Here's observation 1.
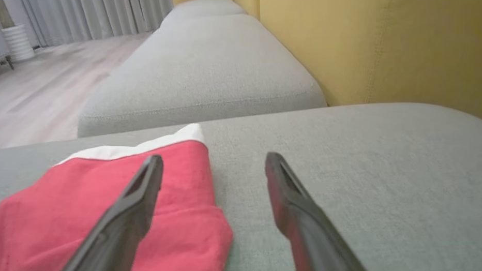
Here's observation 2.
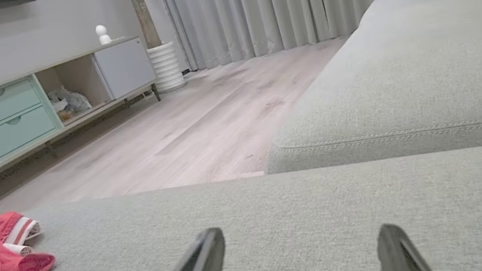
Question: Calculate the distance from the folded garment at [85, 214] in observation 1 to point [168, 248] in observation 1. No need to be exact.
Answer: ~3 inches

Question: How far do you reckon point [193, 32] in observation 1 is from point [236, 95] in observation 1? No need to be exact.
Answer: ~23 inches

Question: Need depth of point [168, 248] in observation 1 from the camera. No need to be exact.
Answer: ~6 inches

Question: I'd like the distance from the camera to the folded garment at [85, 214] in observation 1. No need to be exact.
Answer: ~7 inches

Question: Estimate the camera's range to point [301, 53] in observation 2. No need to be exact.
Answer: ~127 inches

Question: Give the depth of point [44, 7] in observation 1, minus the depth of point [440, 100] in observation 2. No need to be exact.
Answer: 94 inches

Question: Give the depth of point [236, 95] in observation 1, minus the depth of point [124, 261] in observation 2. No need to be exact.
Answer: 9 inches

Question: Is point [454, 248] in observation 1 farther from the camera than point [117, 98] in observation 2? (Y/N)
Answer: N

